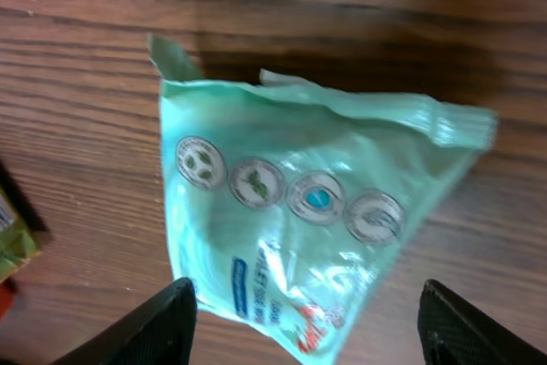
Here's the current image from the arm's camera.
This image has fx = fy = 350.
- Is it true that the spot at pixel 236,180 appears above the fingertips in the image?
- Yep.
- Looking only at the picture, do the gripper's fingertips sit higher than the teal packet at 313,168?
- Nope.
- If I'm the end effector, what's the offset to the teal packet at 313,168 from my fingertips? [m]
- Right: 0.002 m, up: 0.037 m and forward: 0.003 m.
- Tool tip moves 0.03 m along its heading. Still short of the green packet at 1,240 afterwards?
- Yep.
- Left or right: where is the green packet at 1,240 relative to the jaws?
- Left.
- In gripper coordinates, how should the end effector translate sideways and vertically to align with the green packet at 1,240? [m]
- Left: 0.143 m and down: 0.025 m.
